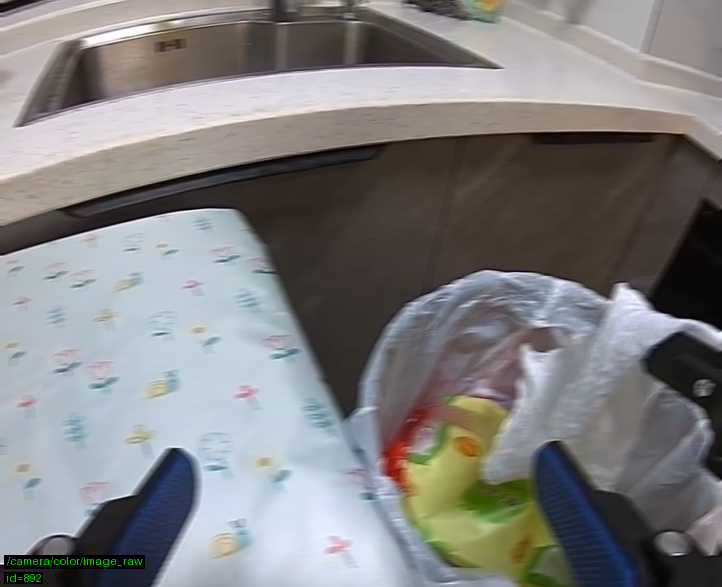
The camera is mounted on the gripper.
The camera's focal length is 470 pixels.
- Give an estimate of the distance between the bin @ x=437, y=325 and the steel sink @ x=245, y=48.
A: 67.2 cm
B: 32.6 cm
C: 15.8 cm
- A: 67.2 cm
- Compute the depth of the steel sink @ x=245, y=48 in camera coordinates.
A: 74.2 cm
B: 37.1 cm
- A: 74.2 cm
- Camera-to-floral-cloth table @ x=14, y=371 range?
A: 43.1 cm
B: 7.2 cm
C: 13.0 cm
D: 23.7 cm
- D: 23.7 cm
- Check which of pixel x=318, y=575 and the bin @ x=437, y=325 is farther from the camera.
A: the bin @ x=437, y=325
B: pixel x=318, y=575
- A: the bin @ x=437, y=325
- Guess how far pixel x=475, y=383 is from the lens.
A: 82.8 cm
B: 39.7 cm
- B: 39.7 cm
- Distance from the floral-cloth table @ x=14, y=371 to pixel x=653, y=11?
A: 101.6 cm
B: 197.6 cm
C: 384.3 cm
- A: 101.6 cm
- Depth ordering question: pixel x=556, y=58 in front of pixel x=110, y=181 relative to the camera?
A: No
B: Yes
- A: No
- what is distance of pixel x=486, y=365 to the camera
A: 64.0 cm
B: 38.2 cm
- B: 38.2 cm
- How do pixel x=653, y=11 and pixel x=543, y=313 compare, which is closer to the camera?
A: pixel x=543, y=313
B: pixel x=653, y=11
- A: pixel x=543, y=313
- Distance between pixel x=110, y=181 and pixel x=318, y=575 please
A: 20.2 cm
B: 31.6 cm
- B: 31.6 cm
